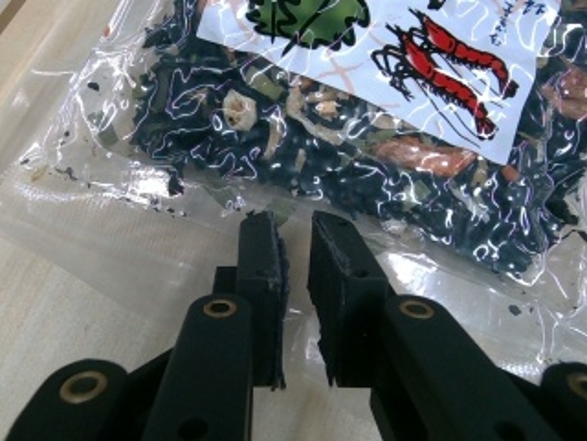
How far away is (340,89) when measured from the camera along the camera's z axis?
0.118 meters

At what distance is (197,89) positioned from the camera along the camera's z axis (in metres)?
0.116

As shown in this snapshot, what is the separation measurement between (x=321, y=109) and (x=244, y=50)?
3.0cm

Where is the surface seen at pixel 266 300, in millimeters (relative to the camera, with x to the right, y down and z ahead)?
(-5, 15, 74)

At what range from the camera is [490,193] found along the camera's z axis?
0.392ft

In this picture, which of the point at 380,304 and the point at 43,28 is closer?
the point at 380,304

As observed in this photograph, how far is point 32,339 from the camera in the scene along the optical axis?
4.19 inches

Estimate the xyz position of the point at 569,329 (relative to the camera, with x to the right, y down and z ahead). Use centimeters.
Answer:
(7.9, 3.2, 12.2)

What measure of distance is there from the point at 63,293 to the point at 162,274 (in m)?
0.029

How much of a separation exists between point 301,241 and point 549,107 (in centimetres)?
8.8

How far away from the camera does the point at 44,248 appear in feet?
0.368

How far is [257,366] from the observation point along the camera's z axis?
7.6cm

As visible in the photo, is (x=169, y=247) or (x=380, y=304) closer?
(x=380, y=304)

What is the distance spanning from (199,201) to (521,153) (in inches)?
3.75

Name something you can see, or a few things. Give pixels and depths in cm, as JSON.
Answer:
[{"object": "bag", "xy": [384, 157], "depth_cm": 11.7}]

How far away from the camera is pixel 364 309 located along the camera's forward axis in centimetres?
7.4

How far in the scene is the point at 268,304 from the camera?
0.074 metres
